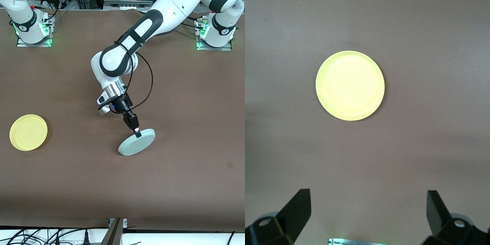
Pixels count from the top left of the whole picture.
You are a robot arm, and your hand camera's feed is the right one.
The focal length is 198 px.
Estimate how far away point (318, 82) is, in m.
0.53
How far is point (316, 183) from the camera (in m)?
0.61
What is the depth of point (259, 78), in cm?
54.1
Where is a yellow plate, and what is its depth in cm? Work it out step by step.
Position in the image: (349, 85)
Opposite edges: (315, 85), (385, 85)
Apparent size = 385 - 315 = 70 px
Real size ≈ 18.7 cm
Depth = focal length × real size / apparent size = 198 × 18.7 / 70 = 52.9 cm
